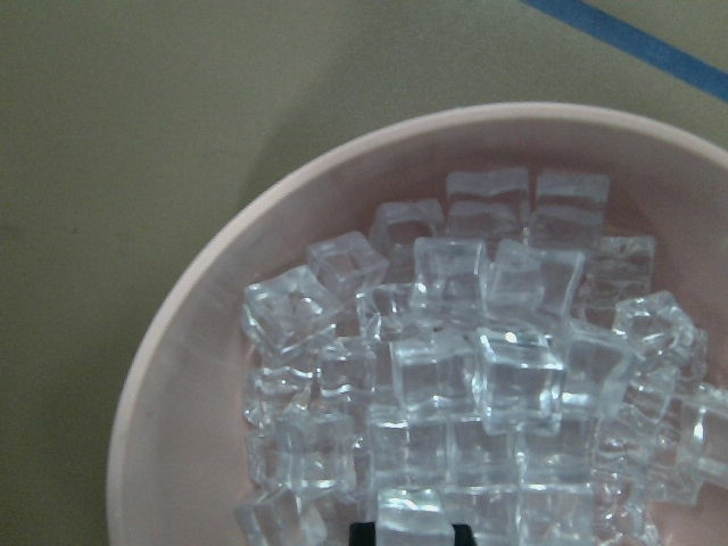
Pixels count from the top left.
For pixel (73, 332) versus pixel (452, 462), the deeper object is pixel (73, 332).
